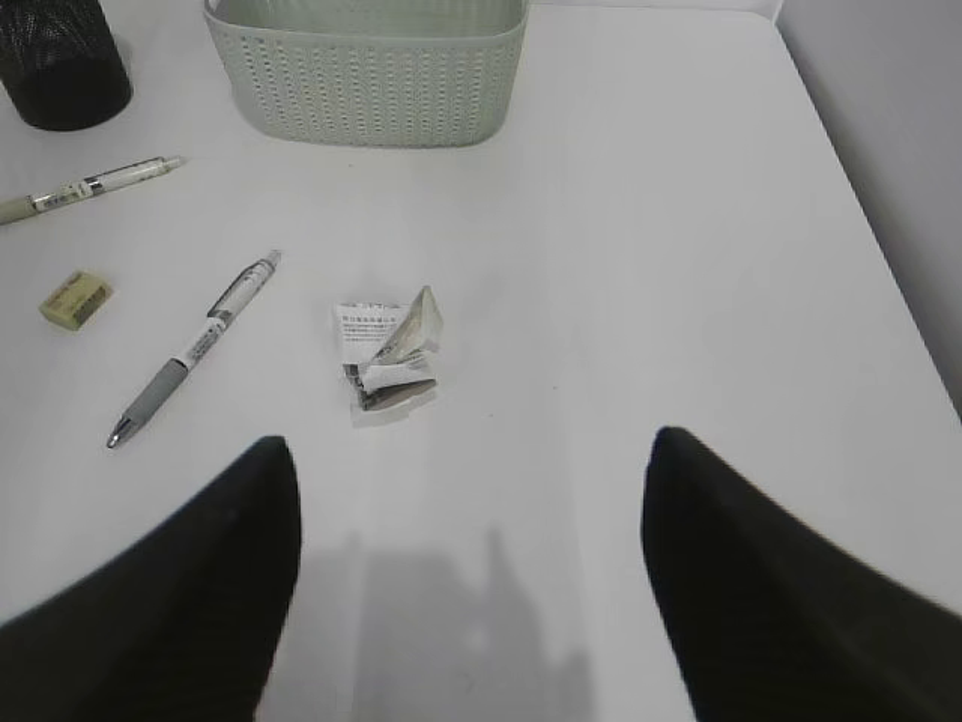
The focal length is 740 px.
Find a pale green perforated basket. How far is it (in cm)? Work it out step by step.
Pixel: (369, 74)
Opposite edges: (227, 74), (516, 74)
Size in the image = 516 - 227 = 289 px
Real size ~ 18.9 cm
Distance = focal length * real size / size in the image = 740 * 18.9 / 289 = 48.4 cm
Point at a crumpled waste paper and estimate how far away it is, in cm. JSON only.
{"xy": [387, 357], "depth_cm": 39.1}
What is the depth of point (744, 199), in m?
0.503
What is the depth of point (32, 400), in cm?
38.8
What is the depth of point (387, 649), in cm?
31.9
